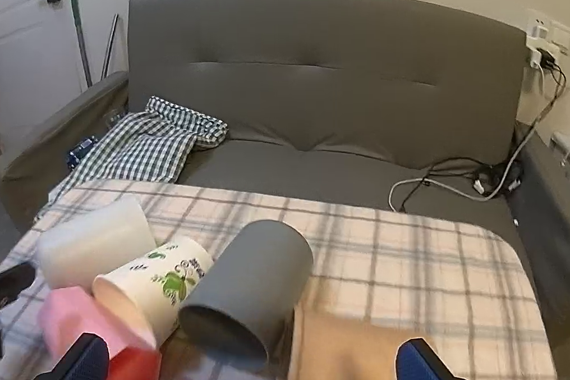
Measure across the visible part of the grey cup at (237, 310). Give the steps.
Physical size ≈ 11.7 cm
Endpoints: (213, 359), (282, 222)
Size in the image = √((282 − 213)² + (359 − 222)²) = 153 px
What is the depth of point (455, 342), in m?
0.248
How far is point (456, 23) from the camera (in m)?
0.622
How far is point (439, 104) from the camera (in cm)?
74.4
